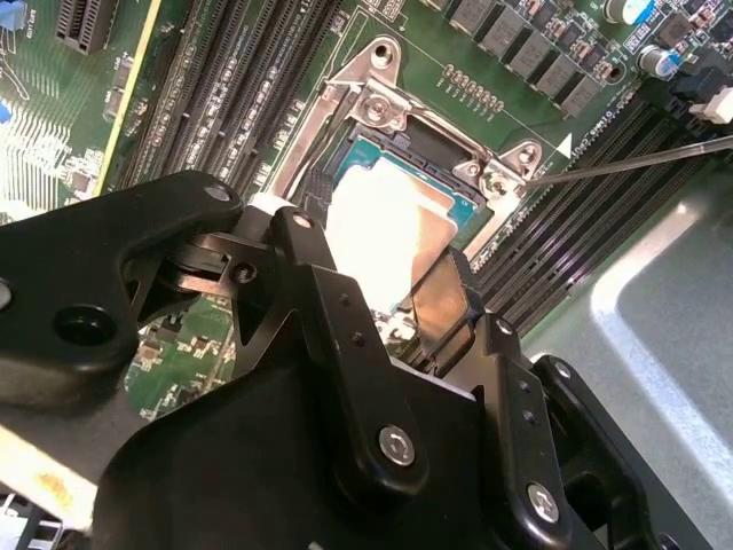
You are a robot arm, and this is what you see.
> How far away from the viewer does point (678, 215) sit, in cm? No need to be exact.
From the viewpoint of this photo, point (678, 215) is 16cm away.
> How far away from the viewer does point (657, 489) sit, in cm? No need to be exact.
From the viewpoint of this photo, point (657, 489) is 9cm away.
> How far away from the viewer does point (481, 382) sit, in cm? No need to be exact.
From the viewpoint of this photo, point (481, 382) is 10cm away.
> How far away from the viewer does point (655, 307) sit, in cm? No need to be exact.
From the viewpoint of this photo, point (655, 307) is 16cm away.
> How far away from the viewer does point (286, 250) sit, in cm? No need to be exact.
From the viewpoint of this photo, point (286, 250) is 10cm away.
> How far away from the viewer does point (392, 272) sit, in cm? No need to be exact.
From the viewpoint of this photo, point (392, 272) is 15cm away.
